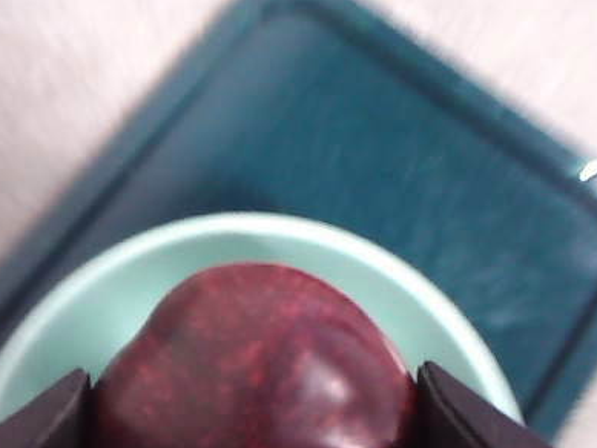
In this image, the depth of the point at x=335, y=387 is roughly 10.9 cm.
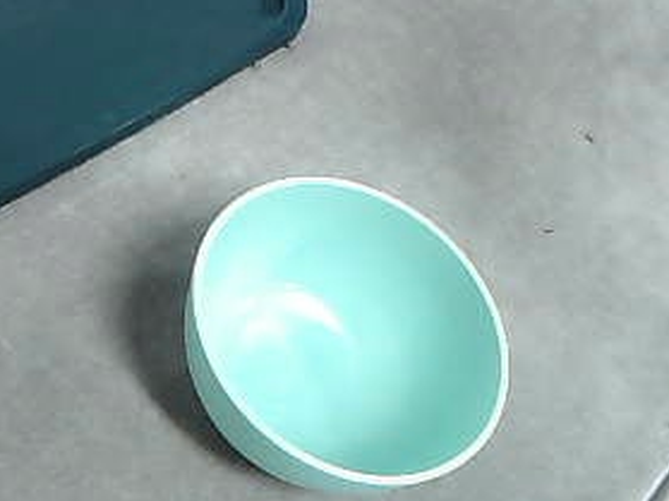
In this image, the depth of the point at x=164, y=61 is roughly 48.0 cm.
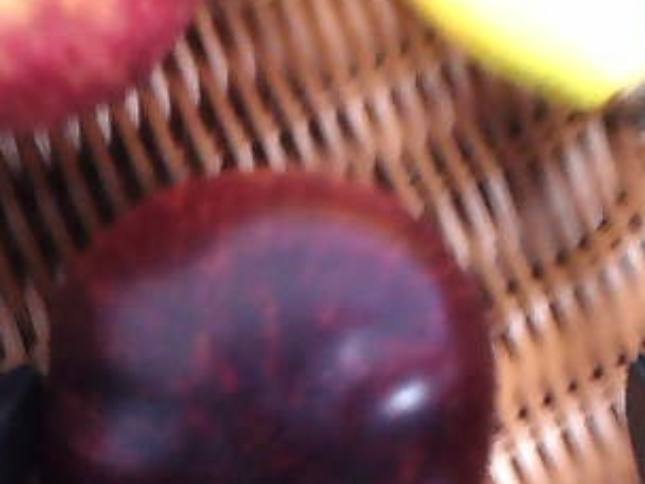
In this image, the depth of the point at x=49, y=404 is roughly 11.8 cm.
